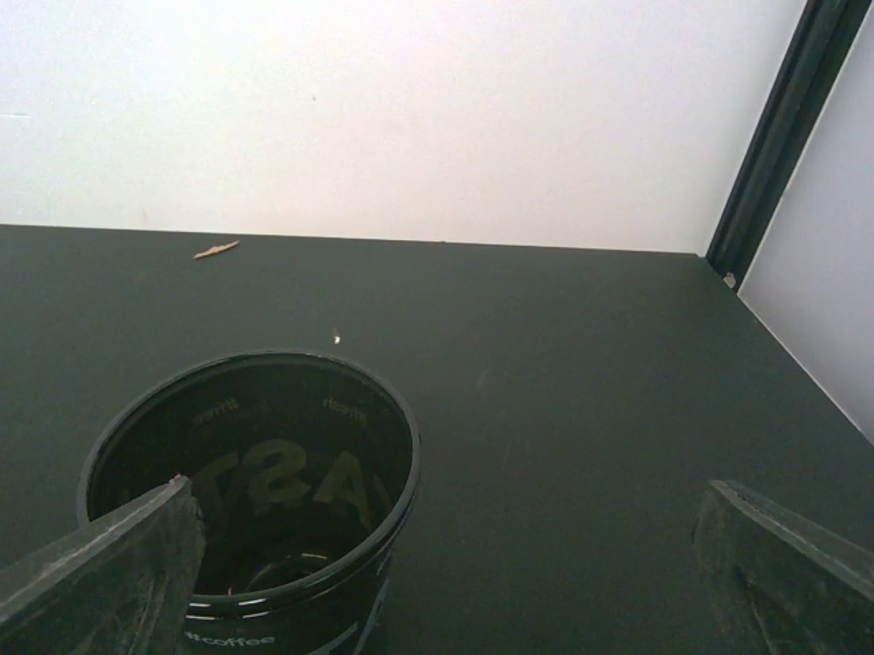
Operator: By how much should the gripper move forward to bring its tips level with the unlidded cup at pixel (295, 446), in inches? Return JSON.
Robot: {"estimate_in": 3.4}
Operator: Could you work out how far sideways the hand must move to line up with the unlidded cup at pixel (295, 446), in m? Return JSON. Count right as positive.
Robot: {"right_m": -0.055}
